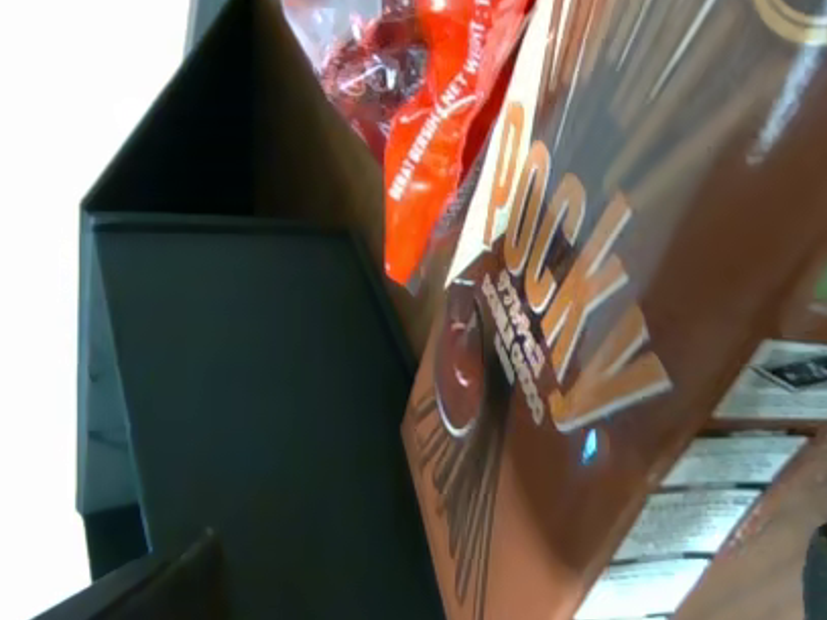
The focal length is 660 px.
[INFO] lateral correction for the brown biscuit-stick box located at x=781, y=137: right
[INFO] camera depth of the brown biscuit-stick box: 5.9 cm
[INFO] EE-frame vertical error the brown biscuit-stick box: up 6.3 cm
